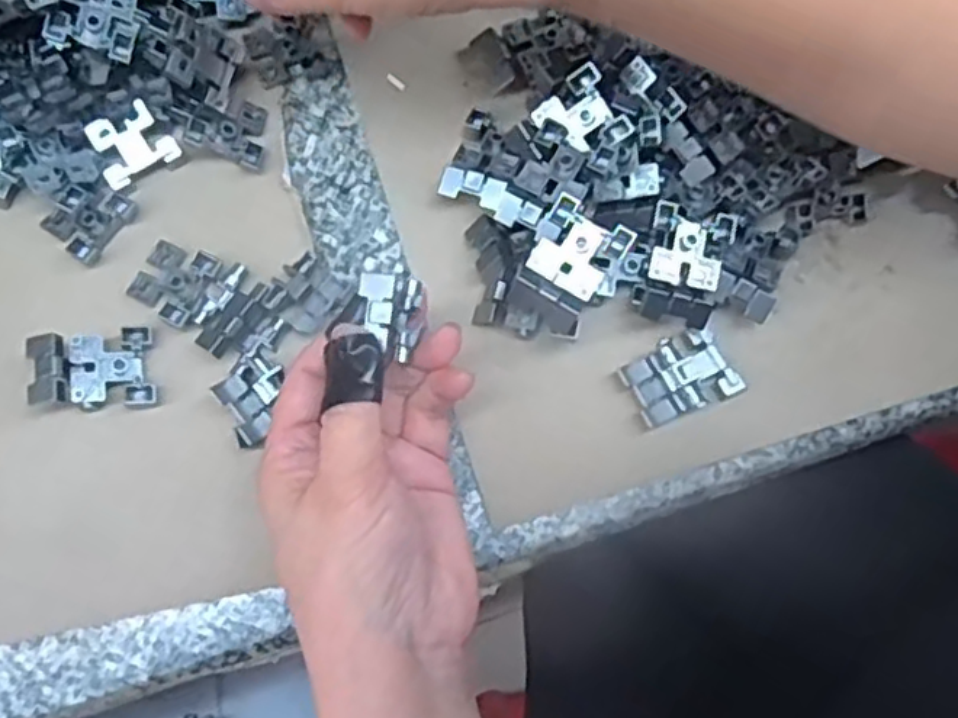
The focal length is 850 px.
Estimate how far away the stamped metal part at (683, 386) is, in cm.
34.1
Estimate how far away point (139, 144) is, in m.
0.351
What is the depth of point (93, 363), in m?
0.330
